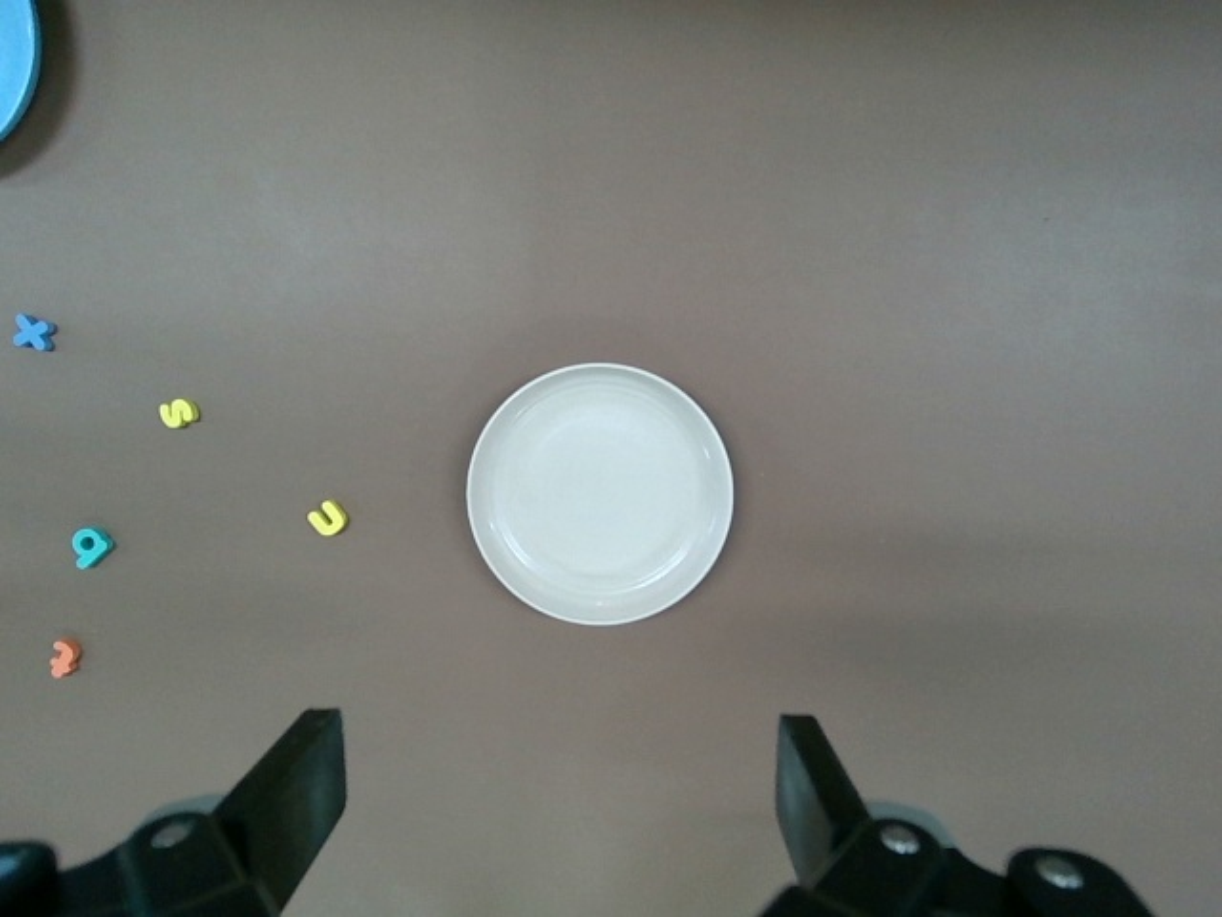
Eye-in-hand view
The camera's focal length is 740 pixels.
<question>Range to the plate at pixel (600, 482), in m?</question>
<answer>The plate at pixel (600, 482) sits about 0.57 metres away.</answer>
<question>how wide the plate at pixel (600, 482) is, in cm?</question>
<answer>Best guess: 20 centimetres.</answer>
